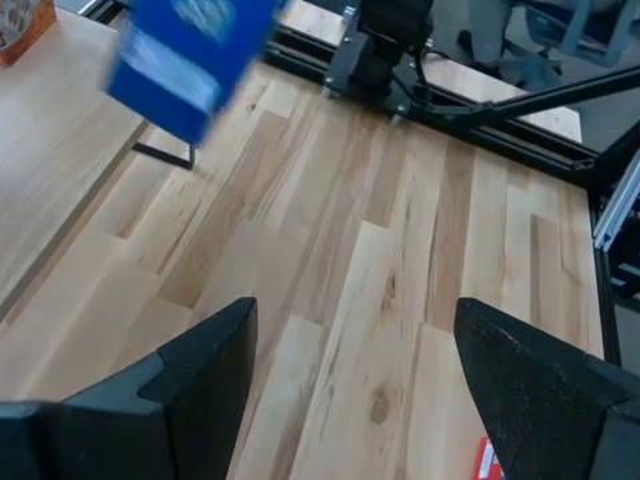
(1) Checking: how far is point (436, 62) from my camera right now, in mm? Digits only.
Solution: 718
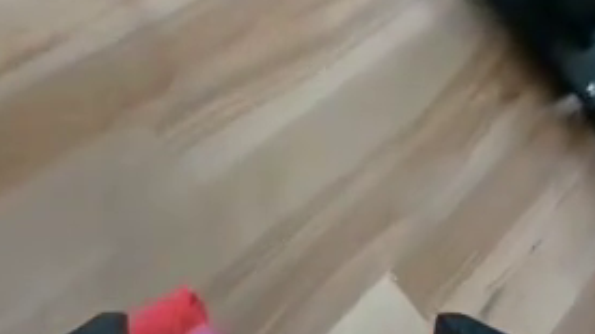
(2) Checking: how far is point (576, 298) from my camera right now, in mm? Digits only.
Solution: 410
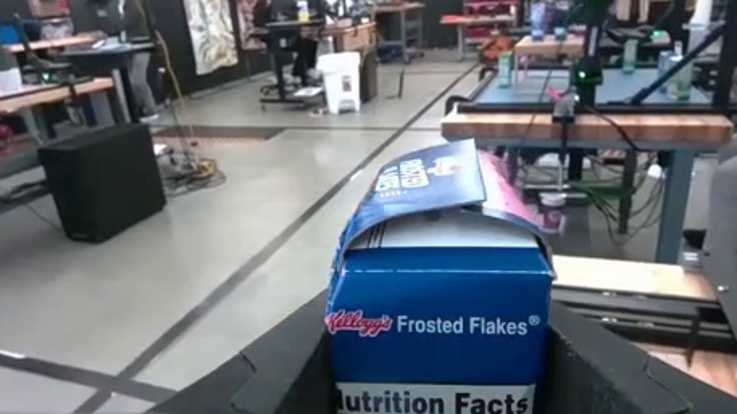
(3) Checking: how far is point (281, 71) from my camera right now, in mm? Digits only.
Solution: 6098
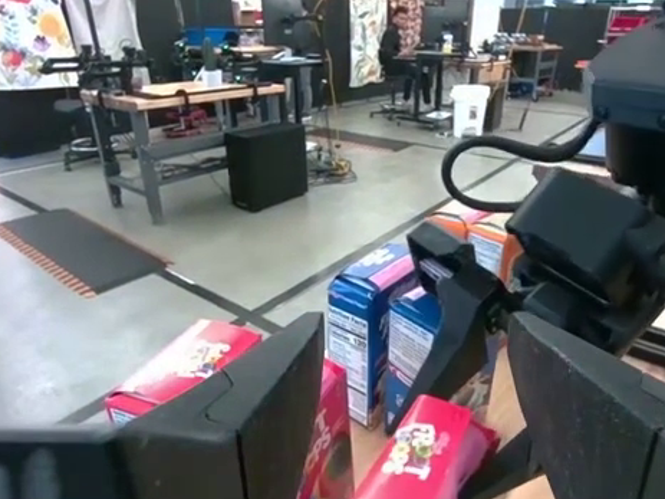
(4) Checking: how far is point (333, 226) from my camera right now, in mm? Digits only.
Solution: 3386
